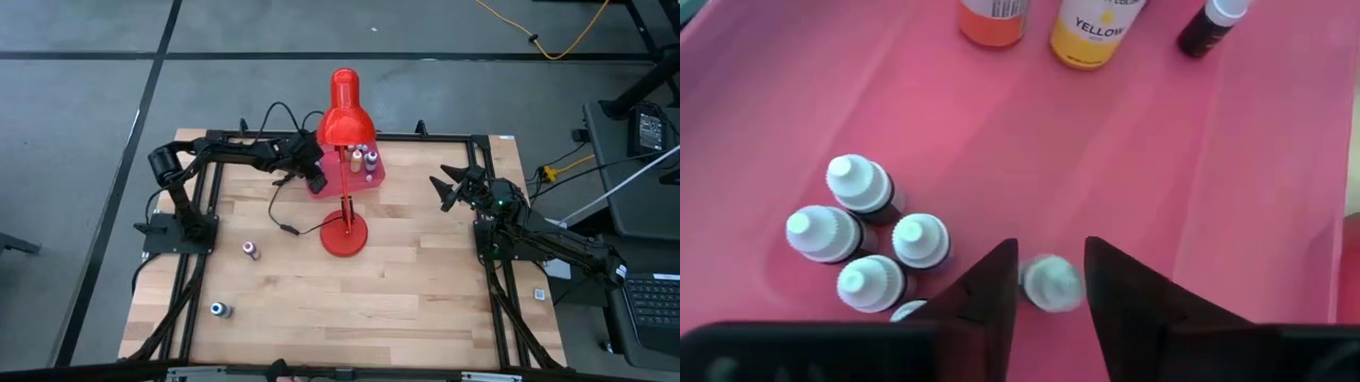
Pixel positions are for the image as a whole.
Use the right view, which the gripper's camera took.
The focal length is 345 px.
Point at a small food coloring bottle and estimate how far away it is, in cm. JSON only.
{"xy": [1052, 285], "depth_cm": 11.1}
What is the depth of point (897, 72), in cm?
16.3
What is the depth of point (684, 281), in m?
0.128
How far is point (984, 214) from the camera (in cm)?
15.1
